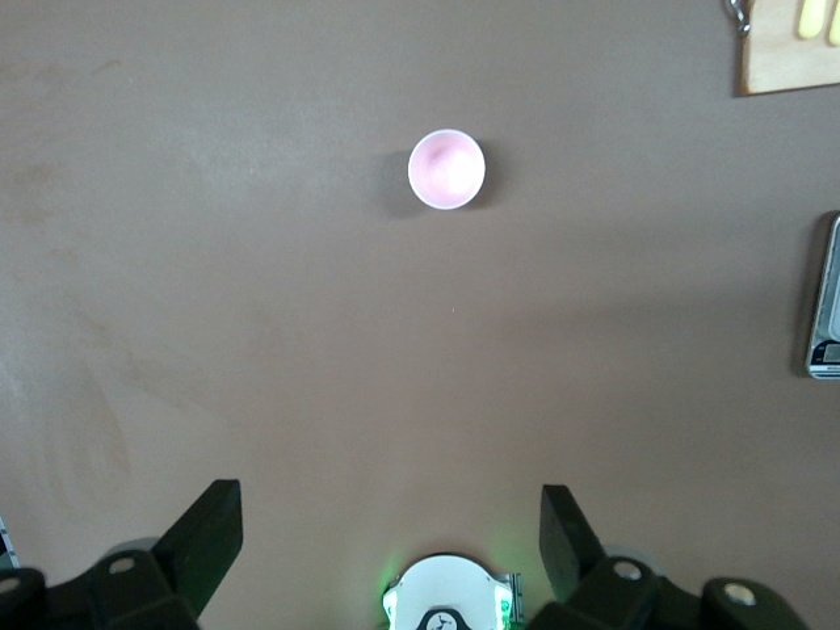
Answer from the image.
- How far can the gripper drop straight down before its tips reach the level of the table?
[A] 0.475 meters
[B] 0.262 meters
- [A] 0.475 meters
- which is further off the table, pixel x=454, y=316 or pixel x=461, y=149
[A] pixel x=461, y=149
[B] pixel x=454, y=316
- [A] pixel x=461, y=149
